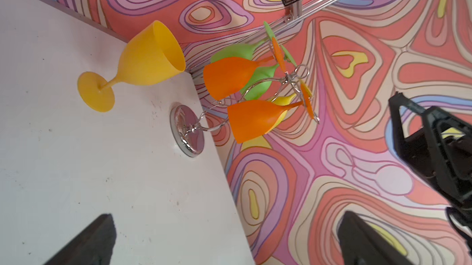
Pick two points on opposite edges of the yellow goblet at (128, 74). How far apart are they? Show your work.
Real size ≈ 18.6 cm
Opposite edges: (88, 104), (176, 40)
Apparent size = √((176 − 88)² + (104 − 40)²) = 109 px
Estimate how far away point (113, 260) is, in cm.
31.7
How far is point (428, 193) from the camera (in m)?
0.64
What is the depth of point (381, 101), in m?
0.71
